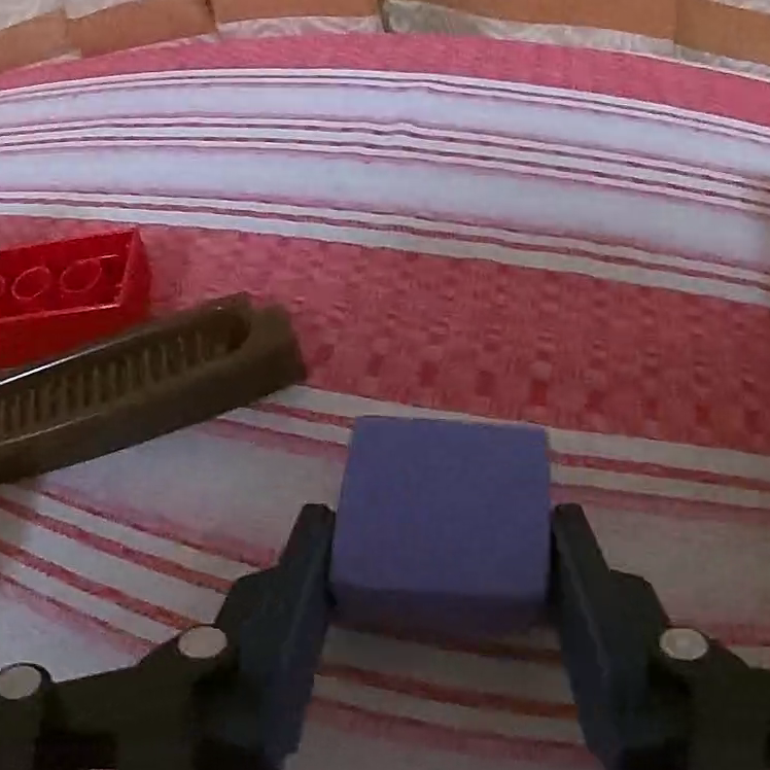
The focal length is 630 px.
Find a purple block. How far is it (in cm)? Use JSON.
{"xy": [443, 506], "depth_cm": 11.1}
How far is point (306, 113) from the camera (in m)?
0.241
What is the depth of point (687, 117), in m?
0.241
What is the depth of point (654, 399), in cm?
15.1
